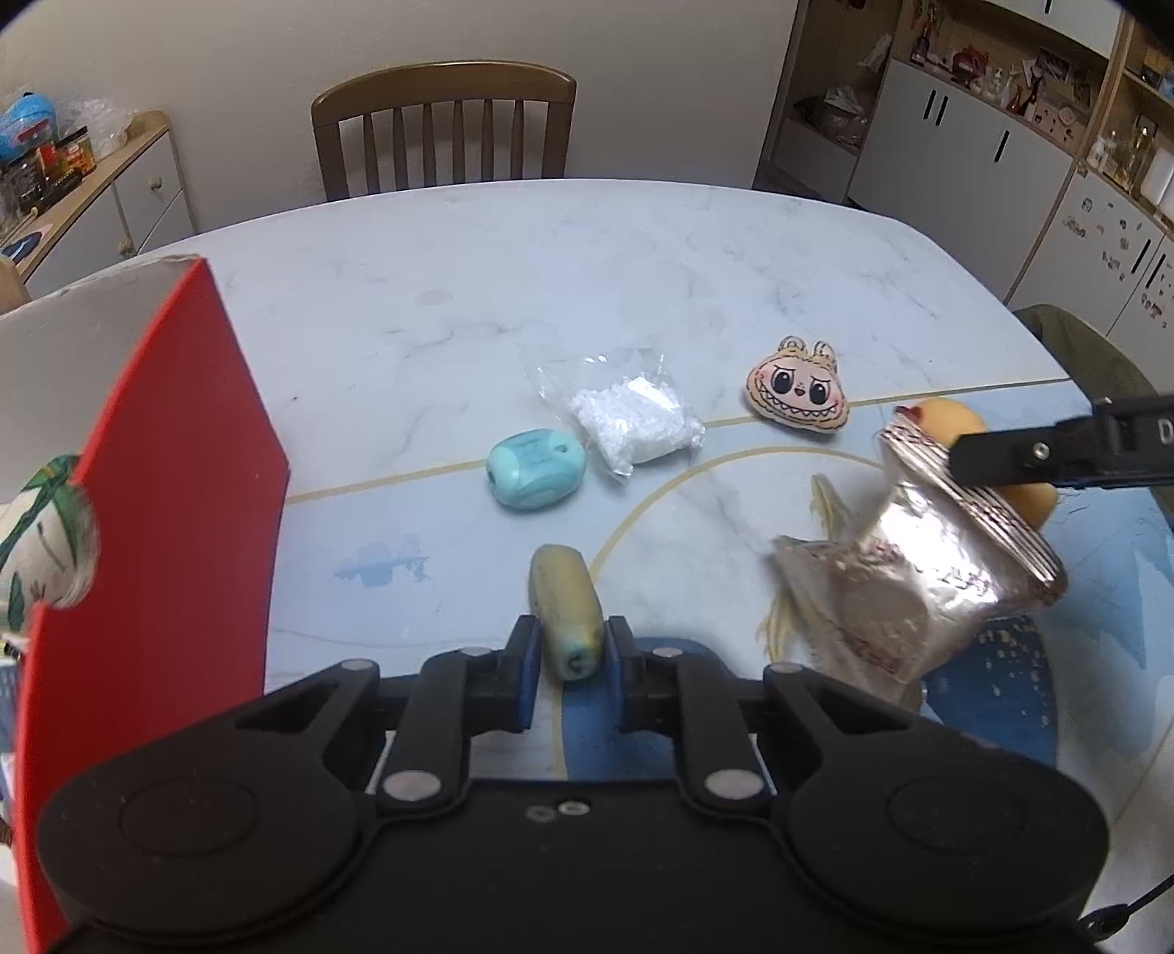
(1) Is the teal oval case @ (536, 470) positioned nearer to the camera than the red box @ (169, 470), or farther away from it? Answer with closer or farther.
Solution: farther
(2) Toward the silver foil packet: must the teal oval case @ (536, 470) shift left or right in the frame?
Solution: right
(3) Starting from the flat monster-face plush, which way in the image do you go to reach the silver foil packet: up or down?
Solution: down
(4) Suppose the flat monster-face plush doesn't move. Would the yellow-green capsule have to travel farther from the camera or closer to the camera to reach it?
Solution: farther
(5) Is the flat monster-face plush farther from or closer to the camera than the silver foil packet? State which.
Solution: farther
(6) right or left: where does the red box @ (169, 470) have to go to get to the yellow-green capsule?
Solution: right
